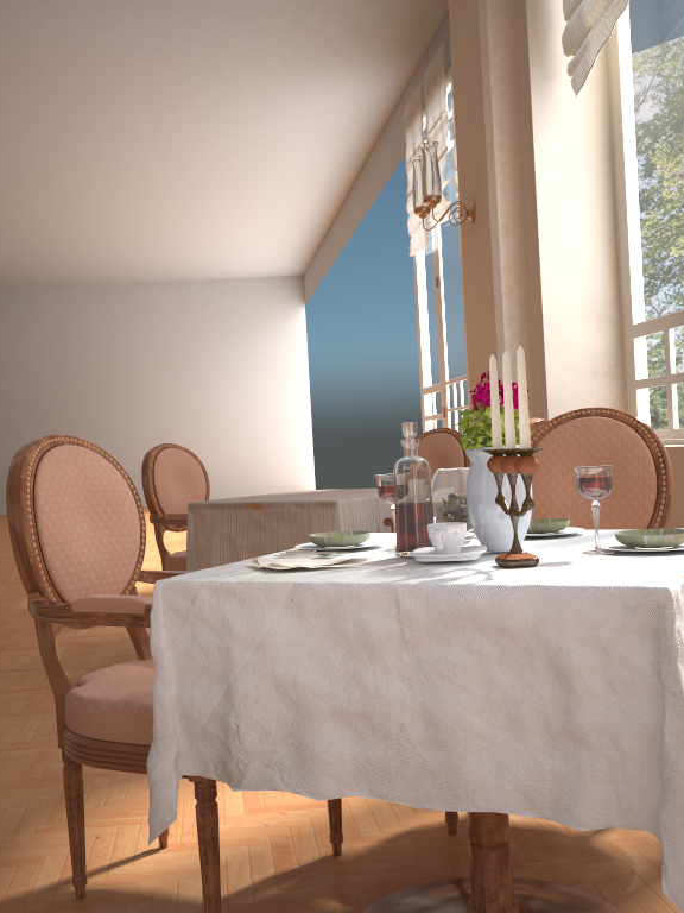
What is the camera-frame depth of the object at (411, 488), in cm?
176.6
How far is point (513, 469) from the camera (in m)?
1.533
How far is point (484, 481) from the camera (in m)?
1.688
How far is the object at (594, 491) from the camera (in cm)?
164.1
